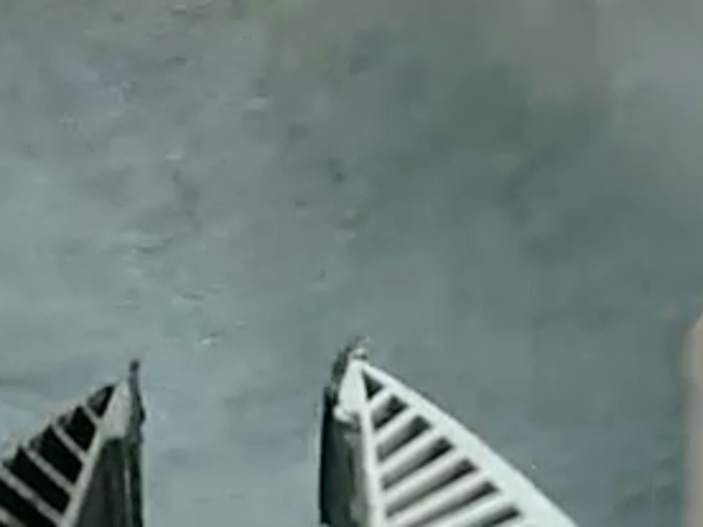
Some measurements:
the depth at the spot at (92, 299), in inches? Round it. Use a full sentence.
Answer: From the lens, the spot at (92, 299) is about 12 in away.
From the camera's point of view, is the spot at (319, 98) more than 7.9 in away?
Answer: Yes.
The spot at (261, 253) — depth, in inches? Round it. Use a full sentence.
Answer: The estimated depth of the spot at (261, 253) from the camera is 12 in.
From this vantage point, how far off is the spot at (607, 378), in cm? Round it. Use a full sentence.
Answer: The camera is separated from the spot at (607, 378) by 30 cm.
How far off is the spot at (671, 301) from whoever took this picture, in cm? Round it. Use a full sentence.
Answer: Seen from the camera, the spot at (671, 301) lies at a depth of 32 cm.
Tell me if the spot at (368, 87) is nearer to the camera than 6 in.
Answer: No.
